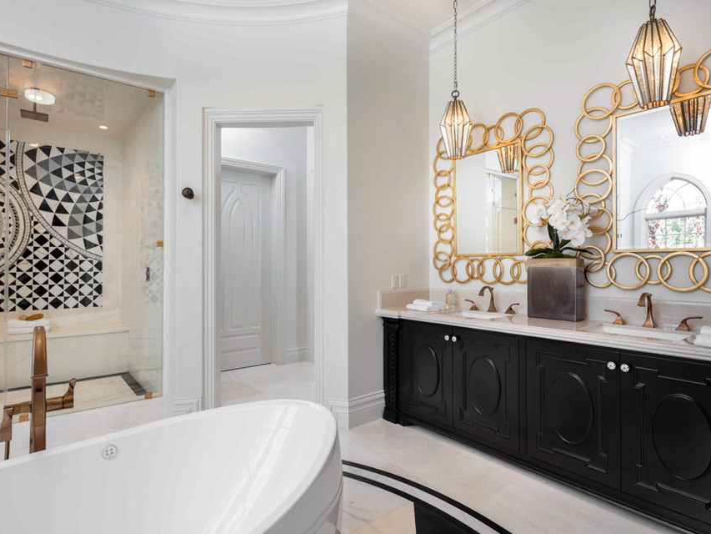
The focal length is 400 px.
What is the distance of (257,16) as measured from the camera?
9.31 ft

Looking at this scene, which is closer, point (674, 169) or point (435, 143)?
point (674, 169)

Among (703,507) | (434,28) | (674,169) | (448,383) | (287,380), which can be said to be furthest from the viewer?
(287,380)

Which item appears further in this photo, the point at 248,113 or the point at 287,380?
the point at 287,380

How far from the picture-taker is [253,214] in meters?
4.54

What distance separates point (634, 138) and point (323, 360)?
232cm

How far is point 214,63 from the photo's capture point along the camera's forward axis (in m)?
2.82

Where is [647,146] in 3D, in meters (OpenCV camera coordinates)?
(1.57, -0.65, 2.21)

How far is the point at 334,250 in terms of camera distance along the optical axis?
287 centimetres

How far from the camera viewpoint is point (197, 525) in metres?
1.44

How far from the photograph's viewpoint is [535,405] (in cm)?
217

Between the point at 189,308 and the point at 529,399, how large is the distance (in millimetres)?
2207

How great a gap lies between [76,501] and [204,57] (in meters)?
2.70

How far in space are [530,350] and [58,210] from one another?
315cm

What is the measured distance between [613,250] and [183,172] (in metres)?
2.76

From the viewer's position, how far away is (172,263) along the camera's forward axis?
112 inches

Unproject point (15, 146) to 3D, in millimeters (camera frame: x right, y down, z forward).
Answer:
(-2180, -772, 2554)

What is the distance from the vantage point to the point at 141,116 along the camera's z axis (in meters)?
2.95

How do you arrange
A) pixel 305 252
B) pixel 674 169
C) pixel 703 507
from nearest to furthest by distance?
pixel 703 507
pixel 674 169
pixel 305 252

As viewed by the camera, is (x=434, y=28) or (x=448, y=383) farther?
(x=434, y=28)

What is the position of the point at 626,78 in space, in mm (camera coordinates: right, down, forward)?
(1509, -1049, 2288)

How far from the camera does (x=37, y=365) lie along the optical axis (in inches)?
44.6

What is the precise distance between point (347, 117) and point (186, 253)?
1475 millimetres
